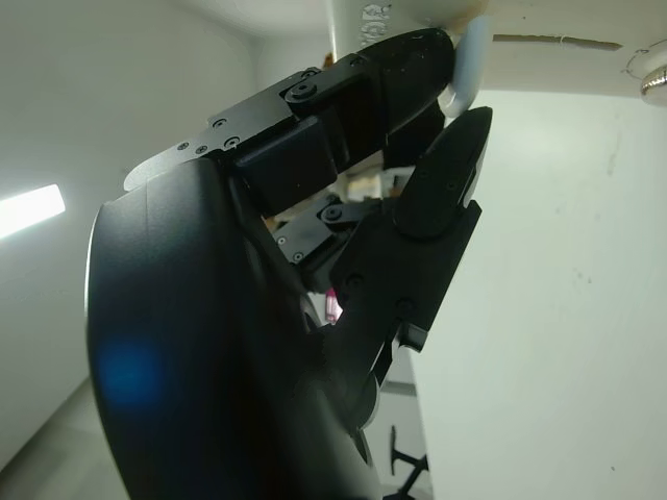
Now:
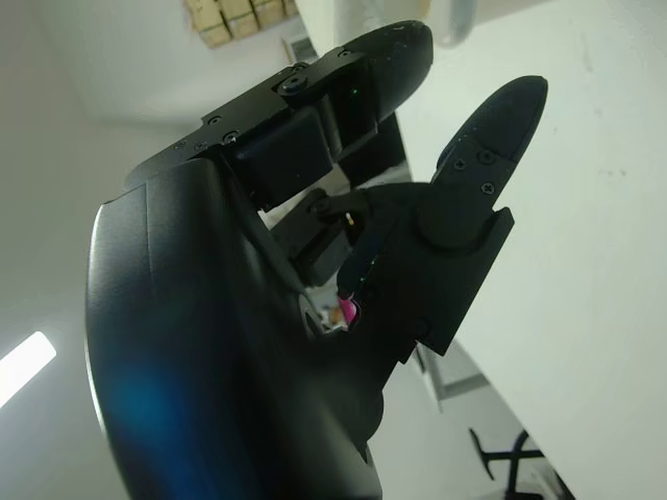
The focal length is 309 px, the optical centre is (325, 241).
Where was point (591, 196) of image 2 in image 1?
[556, 286]
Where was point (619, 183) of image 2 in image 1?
[581, 288]
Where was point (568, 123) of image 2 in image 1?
[567, 211]
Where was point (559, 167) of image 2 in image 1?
[544, 246]
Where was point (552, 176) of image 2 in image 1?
[536, 252]
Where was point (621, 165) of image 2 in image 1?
[590, 273]
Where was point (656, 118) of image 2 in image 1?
[635, 247]
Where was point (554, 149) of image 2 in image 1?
[548, 228]
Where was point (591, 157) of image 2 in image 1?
[571, 252]
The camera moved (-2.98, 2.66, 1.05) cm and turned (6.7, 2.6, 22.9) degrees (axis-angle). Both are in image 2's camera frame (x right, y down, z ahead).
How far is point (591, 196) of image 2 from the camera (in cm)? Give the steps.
Match in image 1: (556, 286)
Lens distortion: small
With the camera's turn undone = (556, 286) rotated by (-6.7, -2.6, -22.9) degrees = (543, 231)
Shift in x = 543 - 591 = -48 px
Pixels from centre = 543 - 325 = 218 px
Depth = (focal length · move right - pixels from centre · move ahead) / shift = (309 · (-2.98) - 218 · 1.05) / (-48) = (-920.82 - 228.9) / (-48) = -1149.72 / (-48) = 24.0 cm
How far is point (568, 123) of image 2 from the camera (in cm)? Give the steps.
Match in image 1: (567, 211)
Lens distortion: small
With the camera's turn undone = (567, 211) rotated by (-6.7, -2.6, -22.9) degrees = (519, 162)
Shift in x = 519 - 568 = -49 px
Pixels from centre = 519 - 325 = 194 px
Depth = (focal length · move right - pixels from centre · move ahead) / shift = (309 · (-2.98) - 194 · 1.05) / (-49) = (-920.82 - 203.7) / (-49) = -1124.52 / (-49) = 22.9 cm
